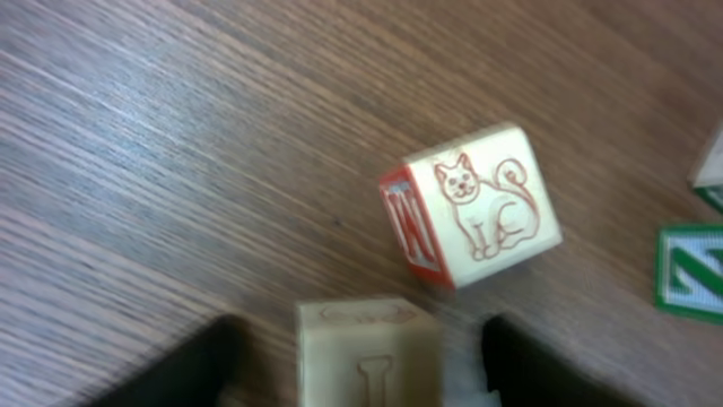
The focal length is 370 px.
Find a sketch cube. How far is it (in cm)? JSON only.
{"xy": [689, 289], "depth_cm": 11.1}
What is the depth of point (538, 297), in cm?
12.1
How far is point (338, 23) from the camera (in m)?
0.11
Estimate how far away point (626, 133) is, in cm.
13.2
